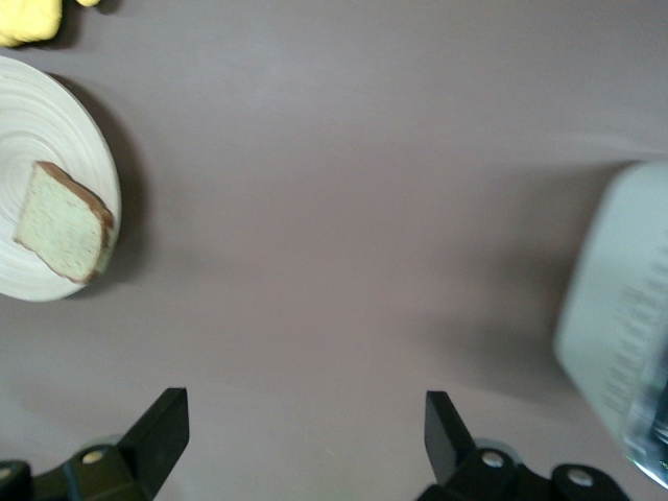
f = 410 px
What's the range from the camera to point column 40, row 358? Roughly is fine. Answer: 61cm.
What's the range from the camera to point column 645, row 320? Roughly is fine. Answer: 31cm.
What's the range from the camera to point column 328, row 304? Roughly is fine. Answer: 51cm.
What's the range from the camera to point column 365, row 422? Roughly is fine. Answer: 54cm.
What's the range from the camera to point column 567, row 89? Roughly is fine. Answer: 41cm.
